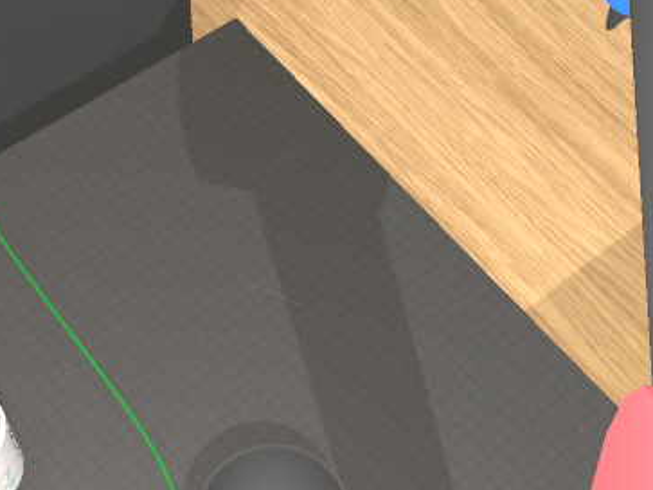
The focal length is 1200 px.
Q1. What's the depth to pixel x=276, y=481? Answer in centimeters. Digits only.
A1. 93.5

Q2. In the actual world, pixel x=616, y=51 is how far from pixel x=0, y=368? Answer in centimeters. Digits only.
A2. 168.4

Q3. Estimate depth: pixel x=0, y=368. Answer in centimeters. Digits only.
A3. 98.1

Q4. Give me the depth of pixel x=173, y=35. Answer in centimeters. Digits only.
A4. 130.3

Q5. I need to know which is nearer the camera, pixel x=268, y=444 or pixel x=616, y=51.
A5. pixel x=268, y=444

